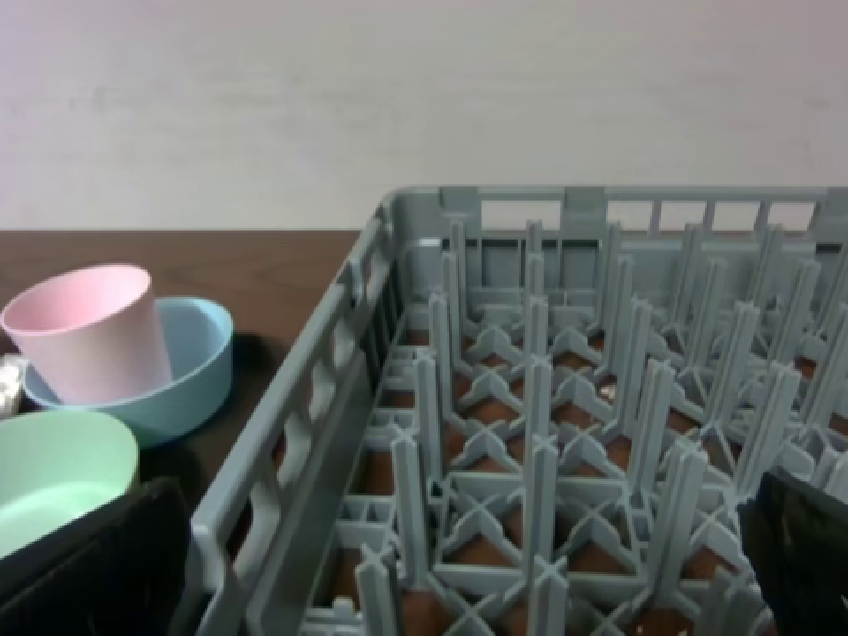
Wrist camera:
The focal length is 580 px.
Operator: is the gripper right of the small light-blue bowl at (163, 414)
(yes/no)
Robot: Yes.
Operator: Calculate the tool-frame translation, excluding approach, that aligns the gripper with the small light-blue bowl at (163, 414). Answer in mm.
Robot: Left: 173 mm, down: 119 mm.
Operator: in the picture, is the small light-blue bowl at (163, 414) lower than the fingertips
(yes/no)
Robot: No.
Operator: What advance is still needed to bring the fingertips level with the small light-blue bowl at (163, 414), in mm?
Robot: 205 mm.
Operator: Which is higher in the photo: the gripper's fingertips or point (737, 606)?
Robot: The gripper's fingertips.
